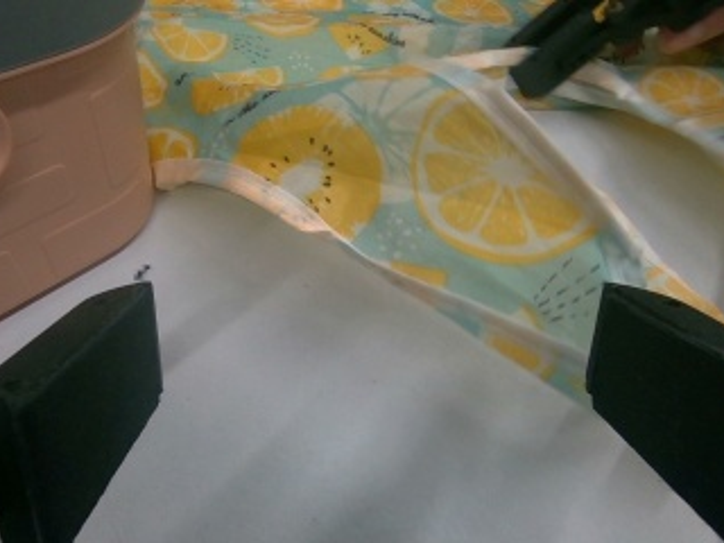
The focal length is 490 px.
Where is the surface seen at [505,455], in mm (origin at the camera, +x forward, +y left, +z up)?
(145, -41, -53)

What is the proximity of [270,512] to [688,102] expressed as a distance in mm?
276

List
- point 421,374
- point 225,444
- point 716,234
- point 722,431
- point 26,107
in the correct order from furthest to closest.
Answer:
point 716,234
point 421,374
point 225,444
point 26,107
point 722,431

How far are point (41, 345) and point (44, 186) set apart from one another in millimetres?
71

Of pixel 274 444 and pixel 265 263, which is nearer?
pixel 274 444

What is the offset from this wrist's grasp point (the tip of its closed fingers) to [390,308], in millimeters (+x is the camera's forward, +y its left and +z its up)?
(55, -8, -5)

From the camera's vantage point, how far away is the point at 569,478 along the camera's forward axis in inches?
5.67

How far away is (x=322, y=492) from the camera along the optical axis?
5.10 inches

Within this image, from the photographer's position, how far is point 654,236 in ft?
0.688

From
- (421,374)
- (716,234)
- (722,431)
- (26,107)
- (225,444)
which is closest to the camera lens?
(722,431)

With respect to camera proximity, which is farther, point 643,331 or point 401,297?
point 401,297

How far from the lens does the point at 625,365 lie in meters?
0.084

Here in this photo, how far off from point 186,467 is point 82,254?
0.073 m

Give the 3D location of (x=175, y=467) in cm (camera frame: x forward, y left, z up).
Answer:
(12.7, 5.0, -5.2)

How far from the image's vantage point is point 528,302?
158 mm

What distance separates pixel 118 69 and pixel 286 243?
0.081m

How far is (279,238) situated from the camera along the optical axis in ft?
0.593

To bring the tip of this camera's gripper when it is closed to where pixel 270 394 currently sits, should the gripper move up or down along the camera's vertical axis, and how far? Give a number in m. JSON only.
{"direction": "down", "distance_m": 0.029}

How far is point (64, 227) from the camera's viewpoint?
133 millimetres

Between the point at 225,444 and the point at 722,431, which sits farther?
the point at 225,444

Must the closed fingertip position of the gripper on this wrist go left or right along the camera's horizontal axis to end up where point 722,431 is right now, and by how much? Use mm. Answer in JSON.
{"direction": "right", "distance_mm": 46}

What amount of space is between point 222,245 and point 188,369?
0.050 meters

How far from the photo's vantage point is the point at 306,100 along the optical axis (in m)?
0.171

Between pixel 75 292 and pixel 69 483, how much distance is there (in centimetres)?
10.5

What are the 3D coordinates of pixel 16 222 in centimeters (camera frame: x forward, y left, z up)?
(12.0, 8.9, 1.3)

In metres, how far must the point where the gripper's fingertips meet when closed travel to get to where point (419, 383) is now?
0.051

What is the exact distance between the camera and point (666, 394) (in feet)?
0.252
